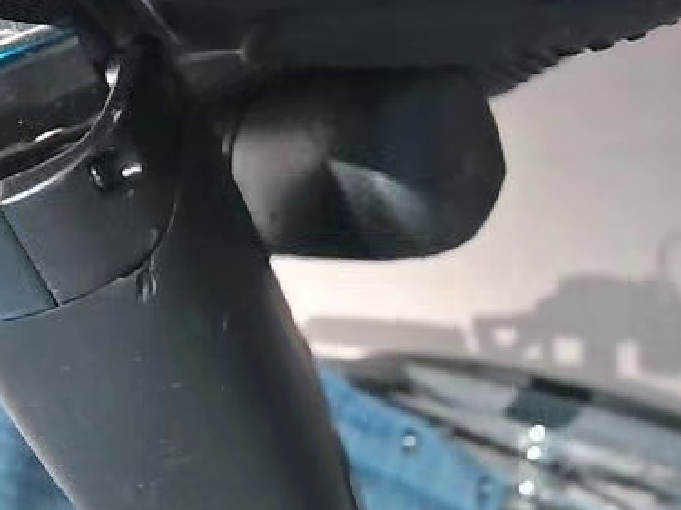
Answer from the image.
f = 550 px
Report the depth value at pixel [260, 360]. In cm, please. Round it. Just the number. 8
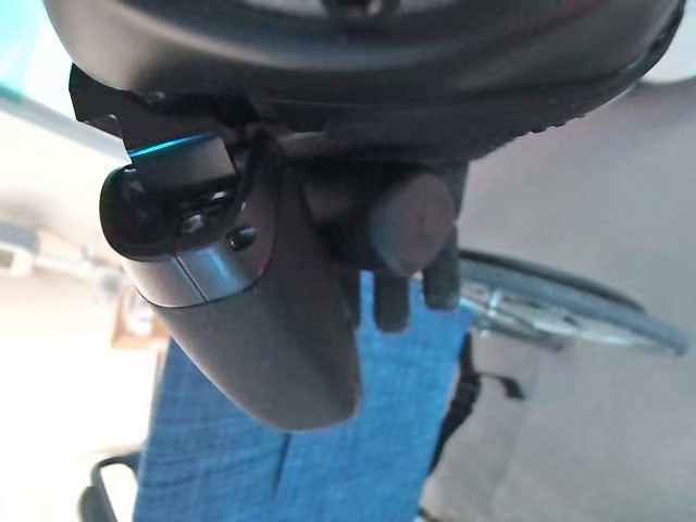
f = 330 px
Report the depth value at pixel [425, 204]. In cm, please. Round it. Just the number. 9
